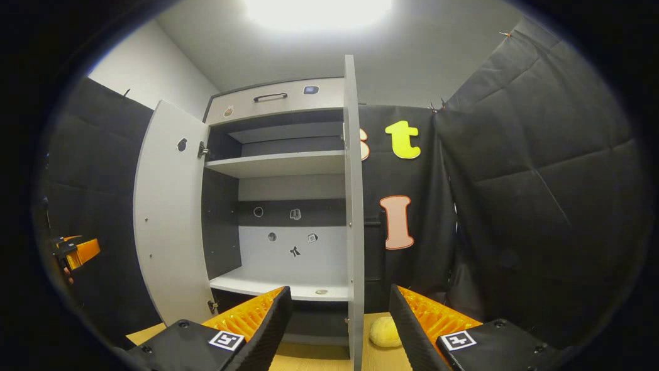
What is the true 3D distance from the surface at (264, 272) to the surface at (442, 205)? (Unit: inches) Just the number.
38

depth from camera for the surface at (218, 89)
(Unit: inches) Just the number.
77

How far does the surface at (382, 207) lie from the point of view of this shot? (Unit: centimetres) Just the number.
103

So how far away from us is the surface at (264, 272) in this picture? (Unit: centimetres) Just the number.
73

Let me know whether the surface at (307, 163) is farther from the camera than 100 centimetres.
no

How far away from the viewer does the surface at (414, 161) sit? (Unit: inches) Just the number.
42

